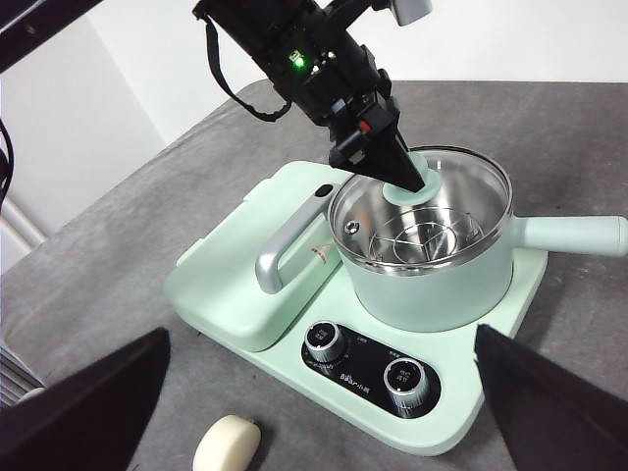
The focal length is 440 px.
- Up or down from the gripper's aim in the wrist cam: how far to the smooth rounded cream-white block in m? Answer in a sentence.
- In the gripper frame, the vertical correction needed to align with the smooth rounded cream-white block is 0.241 m down.
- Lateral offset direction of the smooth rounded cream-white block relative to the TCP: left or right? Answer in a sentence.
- Measured against the claw, the smooth rounded cream-white block lies left.
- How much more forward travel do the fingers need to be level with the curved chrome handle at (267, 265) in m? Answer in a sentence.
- Along where the gripper points, the separation between its tips and the curved chrome handle at (267, 265) is 0.282 m.
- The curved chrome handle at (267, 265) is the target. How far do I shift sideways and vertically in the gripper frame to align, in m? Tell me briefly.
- Go 0.053 m left and 0.110 m down.
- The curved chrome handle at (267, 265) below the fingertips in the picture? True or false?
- False.
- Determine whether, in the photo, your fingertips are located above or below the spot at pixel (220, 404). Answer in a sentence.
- In the photo, the fingertips are above the spot at pixel (220, 404).
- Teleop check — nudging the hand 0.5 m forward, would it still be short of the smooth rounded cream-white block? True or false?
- false
